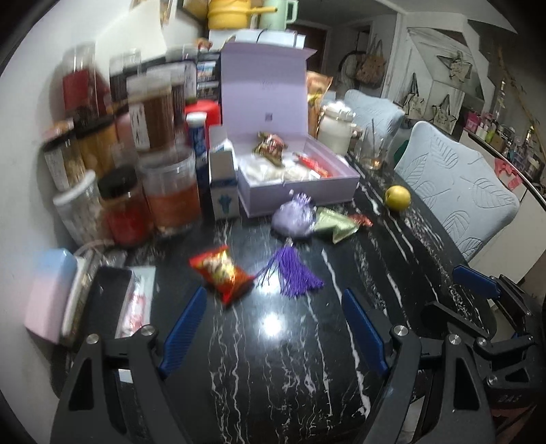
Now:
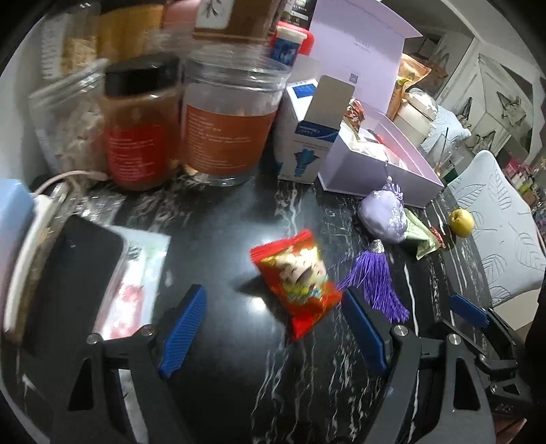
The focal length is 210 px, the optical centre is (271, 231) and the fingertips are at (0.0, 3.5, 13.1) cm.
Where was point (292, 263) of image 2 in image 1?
[211, 262]
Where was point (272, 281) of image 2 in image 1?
[207, 276]
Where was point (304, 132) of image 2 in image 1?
[217, 186]
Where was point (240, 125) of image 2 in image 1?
[177, 197]
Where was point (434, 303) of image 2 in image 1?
[362, 272]
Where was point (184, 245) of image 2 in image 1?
[163, 270]
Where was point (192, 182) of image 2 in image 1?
[164, 235]
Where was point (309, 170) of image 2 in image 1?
[232, 207]
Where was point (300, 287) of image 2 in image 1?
[218, 274]
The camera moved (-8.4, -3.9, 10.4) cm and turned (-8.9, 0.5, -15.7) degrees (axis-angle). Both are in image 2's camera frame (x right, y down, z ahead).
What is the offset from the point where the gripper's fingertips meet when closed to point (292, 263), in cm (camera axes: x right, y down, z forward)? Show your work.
In image 1: (211, 262)
Lens distortion: small
Without the rotation = (211, 262) rotated by (8.9, -0.5, 15.7) degrees = (208, 212)
Parallax in x = 208 - 292 = -84 px
Pixels from centre = 208 - 271 = -63 px
Depth = (focal length × move right - pixels from centre × move ahead) / parallax = (210 × (-8.4) - (-63) × 10.4) / (-84) = (-1764 - (-655.2)) / (-84) = -1108.8 / (-84) = 13.2 cm
Right of the camera = (x - centre x) × depth / focal length = (292 - 271) × 13.2 / 210 = 1.3 cm
Down from the camera = (y - centre y) × depth / focal length = (263 - 231) × 13.2 / 210 = 2.0 cm
From the fingertips = (right, down, depth) - fingertips = (1.3, 2.0, 13.2) - (0.0, 3.5, 13.1) = (1.3, -1.5, 0.1) cm
Between the fingers? maybe
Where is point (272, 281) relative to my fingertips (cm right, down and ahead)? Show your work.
In image 1: (207, 276)
Lens distortion: too large to triangulate
Estimated depth ≈ 12.6 cm
Right of the camera = (x - centre x) × depth / focal length = (272 - 271) × 12.6 / 210 = 0.1 cm
Down from the camera = (y - centre y) × depth / focal length = (281 - 231) × 12.6 / 210 = 3.0 cm
From the fingertips = (right, down, depth) - fingertips = (0.1, 3.0, 12.6) - (0.0, 3.5, 13.1) = (0.1, -0.5, -0.5) cm
Between the fingers? yes
